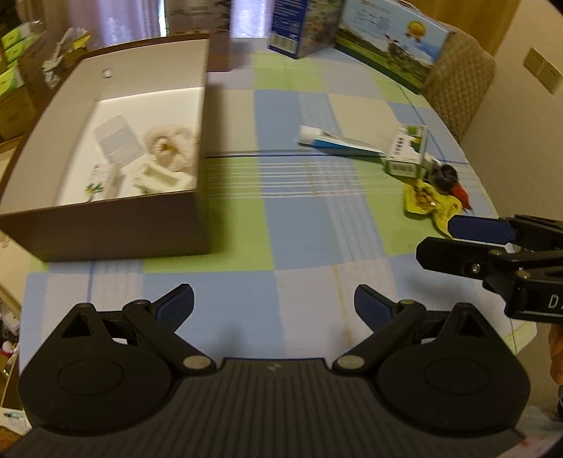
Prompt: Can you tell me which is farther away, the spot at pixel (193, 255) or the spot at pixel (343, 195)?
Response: The spot at pixel (343, 195).

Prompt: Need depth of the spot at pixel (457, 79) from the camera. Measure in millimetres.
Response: About 649 mm.

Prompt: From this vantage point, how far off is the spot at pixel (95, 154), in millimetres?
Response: About 332 mm.

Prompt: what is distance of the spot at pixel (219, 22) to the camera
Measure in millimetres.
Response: About 369 mm.

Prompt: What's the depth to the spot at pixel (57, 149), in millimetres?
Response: About 281 mm.

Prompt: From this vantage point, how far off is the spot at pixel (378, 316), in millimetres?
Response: About 102 mm.

